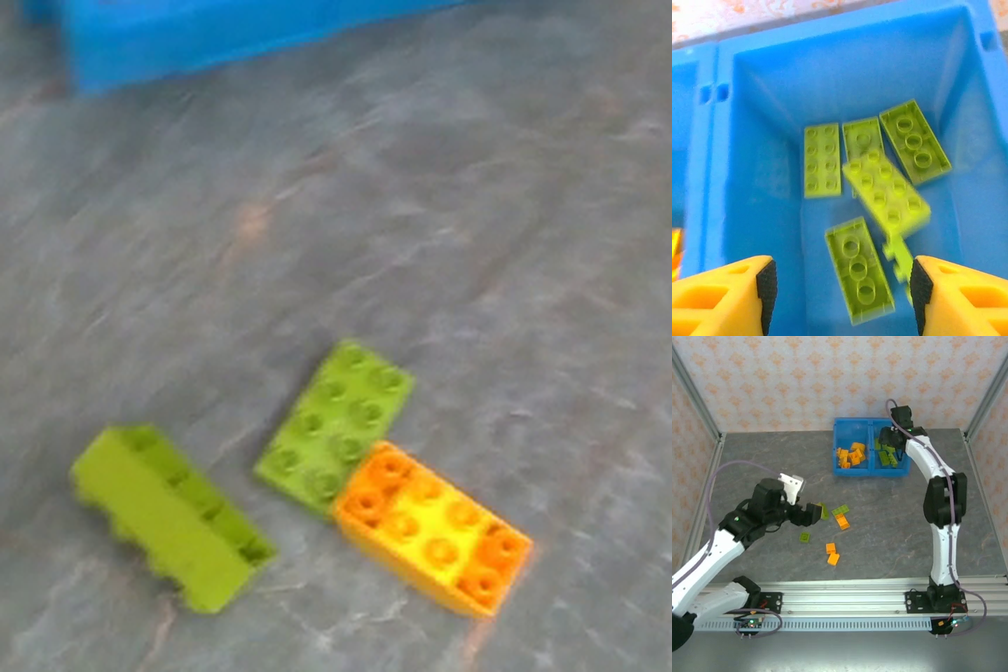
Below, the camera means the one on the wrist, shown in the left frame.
- camera-to-flat green brick at (336, 427) distance: 330 mm
- d_depth(the spot at pixel (270, 216), the green oblong brick at (171, 515)): 97 mm
- spatial distance the spot at pixel (74, 17) to the spot at pixel (249, 240): 101 mm
